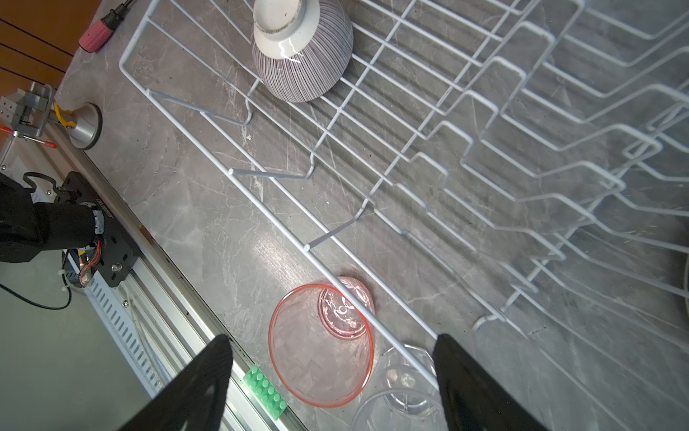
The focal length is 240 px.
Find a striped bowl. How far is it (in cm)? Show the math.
Pixel: (301, 52)
Opposite edges: (252, 51), (352, 51)
Size in pixels = 352 - 252 = 100 px
Actual size: about 9.9 cm
Depth = focal length * actual size / size in pixels = 240 * 9.9 / 100 = 23.8 cm
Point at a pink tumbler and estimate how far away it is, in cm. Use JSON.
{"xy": [320, 347], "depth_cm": 27.2}
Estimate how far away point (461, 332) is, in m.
0.234
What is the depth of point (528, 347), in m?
0.218
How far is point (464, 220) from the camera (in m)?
0.239
